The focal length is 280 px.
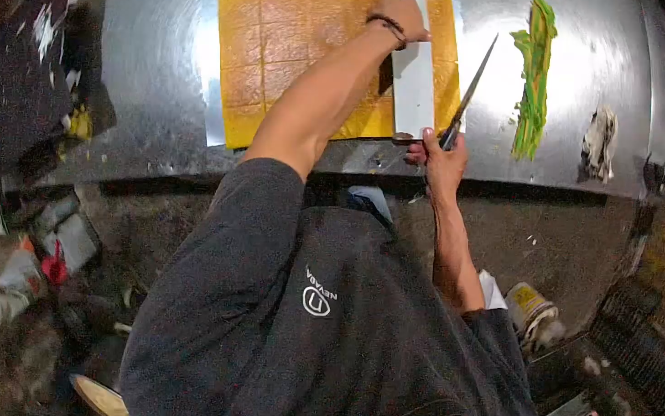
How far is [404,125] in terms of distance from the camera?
44.3 cm

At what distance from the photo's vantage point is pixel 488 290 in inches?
59.73

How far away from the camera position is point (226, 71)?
0.403 m

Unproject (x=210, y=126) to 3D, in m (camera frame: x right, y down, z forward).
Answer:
(-0.218, -0.147, 0.456)

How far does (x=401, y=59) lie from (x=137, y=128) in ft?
1.642

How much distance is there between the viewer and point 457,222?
0.411 m

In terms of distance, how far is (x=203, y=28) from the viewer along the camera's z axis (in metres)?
0.386

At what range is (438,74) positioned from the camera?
428mm

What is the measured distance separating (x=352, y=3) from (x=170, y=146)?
1.363 ft

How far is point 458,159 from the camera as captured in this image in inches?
16.80

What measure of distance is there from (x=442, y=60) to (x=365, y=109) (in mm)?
173

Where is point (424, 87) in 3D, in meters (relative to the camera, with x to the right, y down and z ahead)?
(0.153, -0.203, 0.423)

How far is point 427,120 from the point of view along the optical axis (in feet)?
1.452

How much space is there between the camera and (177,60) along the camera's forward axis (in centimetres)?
40.3

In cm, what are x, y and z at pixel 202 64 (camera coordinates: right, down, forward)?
(-23.0, -25.7, 41.2)

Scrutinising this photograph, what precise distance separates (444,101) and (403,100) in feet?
0.269
